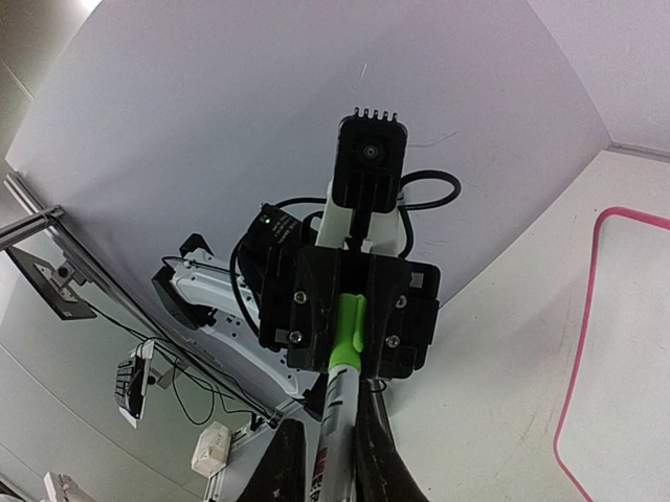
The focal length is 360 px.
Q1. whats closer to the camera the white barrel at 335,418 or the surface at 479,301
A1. white barrel at 335,418

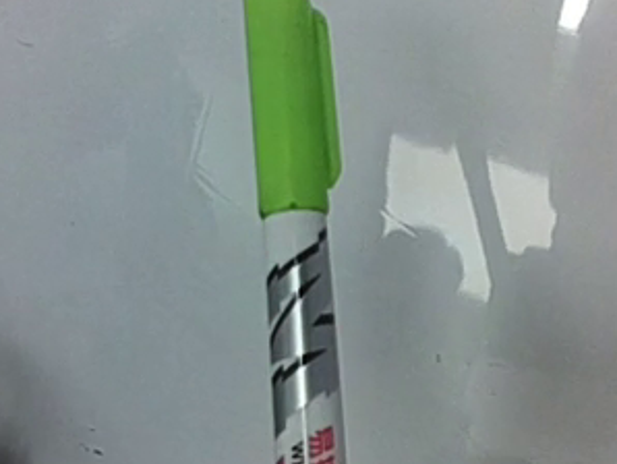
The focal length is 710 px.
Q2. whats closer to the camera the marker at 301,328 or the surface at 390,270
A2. marker at 301,328

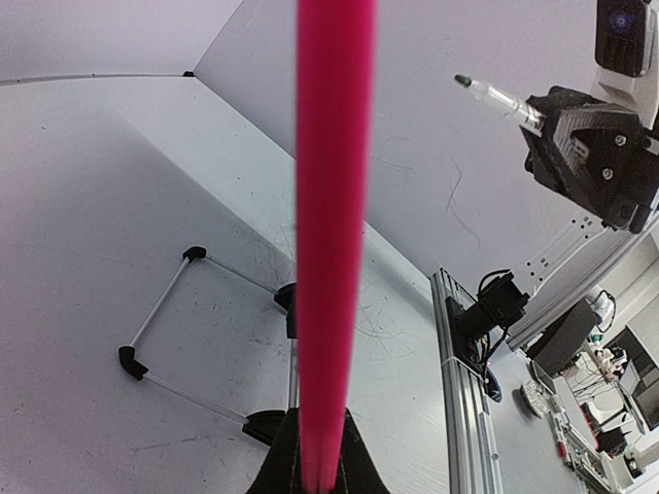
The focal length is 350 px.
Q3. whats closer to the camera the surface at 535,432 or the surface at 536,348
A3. surface at 535,432

